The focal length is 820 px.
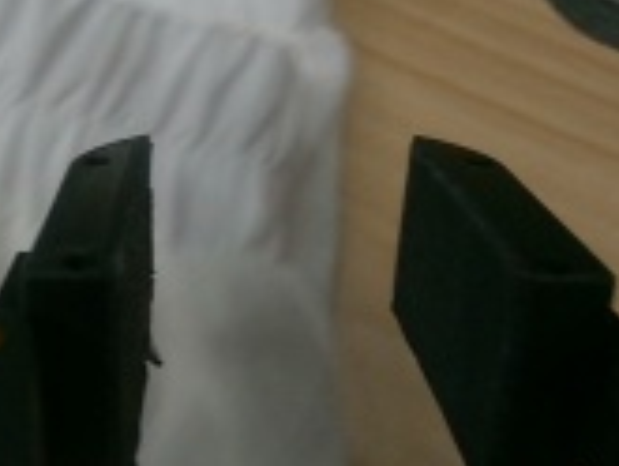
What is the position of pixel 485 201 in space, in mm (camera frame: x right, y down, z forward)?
(18, -3, 87)

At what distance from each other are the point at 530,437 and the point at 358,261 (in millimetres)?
90

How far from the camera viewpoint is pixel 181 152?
0.17 metres

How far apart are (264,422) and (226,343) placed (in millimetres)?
16

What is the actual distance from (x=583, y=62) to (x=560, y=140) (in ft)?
0.08

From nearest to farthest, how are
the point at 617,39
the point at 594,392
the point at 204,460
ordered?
1. the point at 594,392
2. the point at 204,460
3. the point at 617,39

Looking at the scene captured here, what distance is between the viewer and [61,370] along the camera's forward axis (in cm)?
7.2

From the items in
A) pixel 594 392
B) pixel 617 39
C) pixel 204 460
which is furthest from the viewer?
pixel 617 39

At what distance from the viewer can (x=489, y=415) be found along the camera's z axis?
0.08 meters

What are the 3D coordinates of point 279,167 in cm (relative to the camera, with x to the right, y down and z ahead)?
(-0.7, -1.4, 17.3)

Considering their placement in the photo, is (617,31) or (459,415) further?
(617,31)

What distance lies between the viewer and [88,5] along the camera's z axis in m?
0.18

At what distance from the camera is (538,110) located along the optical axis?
0.624 feet

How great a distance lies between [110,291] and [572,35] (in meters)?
0.16

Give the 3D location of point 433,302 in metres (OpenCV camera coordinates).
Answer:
(0.013, 0.008, 0.095)

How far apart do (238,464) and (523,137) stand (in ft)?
0.31

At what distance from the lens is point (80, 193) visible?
84mm

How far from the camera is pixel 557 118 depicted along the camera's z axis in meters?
0.19

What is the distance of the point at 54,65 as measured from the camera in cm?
17.7

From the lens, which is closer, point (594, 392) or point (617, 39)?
point (594, 392)

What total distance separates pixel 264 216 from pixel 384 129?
3.7 cm

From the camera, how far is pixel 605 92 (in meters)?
0.19

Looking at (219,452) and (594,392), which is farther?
(219,452)
